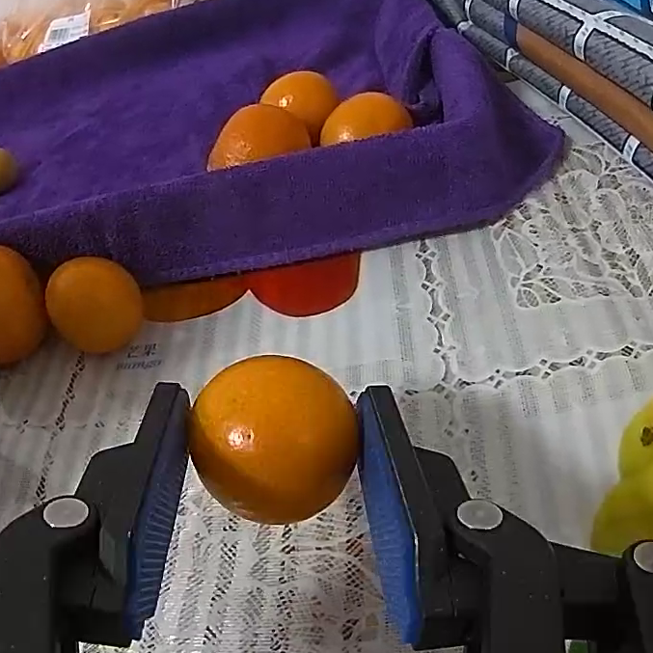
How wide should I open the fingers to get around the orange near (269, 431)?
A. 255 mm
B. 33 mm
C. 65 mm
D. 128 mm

B

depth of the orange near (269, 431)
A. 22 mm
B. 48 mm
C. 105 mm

C

